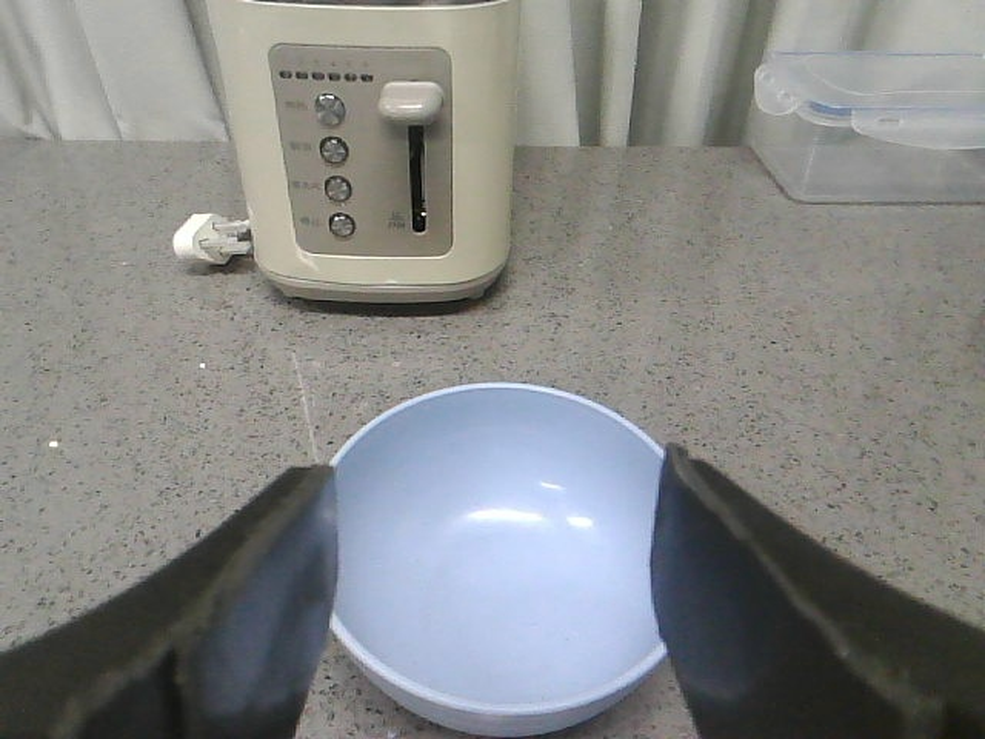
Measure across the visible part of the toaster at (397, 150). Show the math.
Actual size ~ 14.2 cm
Opposite edges: (234, 143), (512, 155)
Apparent size = sqrt((512 - 234)**2 + (155 - 143)**2) = 278 px
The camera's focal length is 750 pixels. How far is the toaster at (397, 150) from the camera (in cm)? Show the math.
Depth = focal length * actual size / apparent size = 750 * 14.2 / 278 = 38.3 cm
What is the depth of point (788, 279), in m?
0.483
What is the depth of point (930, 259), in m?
0.507
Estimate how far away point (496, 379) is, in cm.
39.9
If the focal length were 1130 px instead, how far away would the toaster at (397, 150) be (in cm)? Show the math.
Depth = focal length * actual size / apparent size = 1130 * 14.2 / 278 = 57.7 cm
